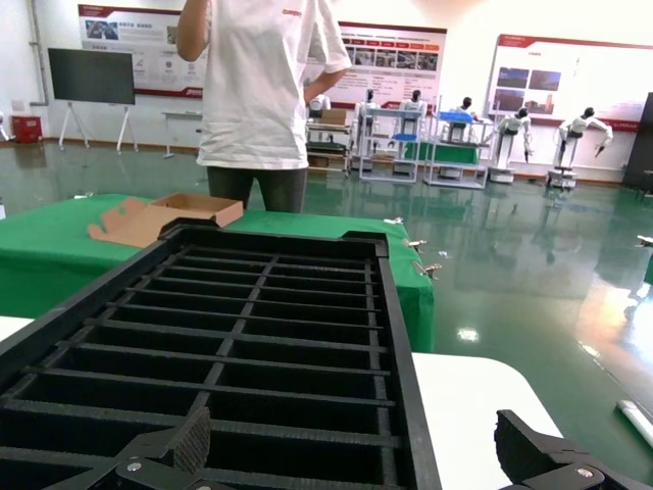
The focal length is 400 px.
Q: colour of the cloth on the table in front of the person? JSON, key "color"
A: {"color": "green"}
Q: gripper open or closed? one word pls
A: Open
Q: Say whether the white shirt at x=266, y=92 sits closer to the lens than the spot at pixel x=102, y=19 does.
A: Yes.
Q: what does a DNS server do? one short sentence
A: It translates domain names into IP addresses.
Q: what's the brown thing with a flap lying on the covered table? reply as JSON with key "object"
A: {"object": "cardboard box"}
